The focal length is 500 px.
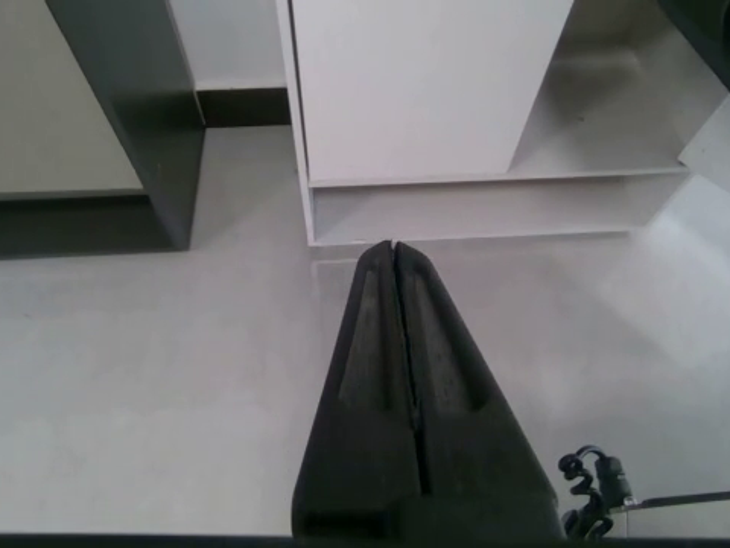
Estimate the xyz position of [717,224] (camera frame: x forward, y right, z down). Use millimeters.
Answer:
(746, 525, -73)

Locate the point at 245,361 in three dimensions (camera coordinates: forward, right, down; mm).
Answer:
(612, -149, 109)

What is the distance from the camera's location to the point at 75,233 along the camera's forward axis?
26.57 inches

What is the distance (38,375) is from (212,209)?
31.3 cm

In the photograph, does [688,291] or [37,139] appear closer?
[37,139]

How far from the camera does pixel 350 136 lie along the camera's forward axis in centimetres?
52.6

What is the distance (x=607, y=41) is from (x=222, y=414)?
0.721 metres

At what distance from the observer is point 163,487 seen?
533 mm

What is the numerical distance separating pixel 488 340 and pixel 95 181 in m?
0.509

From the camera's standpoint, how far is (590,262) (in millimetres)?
706

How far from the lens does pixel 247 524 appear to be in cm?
51.8

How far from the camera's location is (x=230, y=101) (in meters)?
0.781

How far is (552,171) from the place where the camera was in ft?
1.976

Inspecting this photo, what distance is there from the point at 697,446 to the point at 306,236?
55.1cm

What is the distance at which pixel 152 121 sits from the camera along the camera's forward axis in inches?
22.70

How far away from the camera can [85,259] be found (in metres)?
0.680

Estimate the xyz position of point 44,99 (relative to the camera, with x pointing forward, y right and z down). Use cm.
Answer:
(45.7, -30.1, -16.4)

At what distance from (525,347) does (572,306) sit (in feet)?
0.311

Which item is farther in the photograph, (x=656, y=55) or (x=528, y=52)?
(x=656, y=55)

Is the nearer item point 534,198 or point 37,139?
point 37,139

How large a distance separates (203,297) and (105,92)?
28.3cm
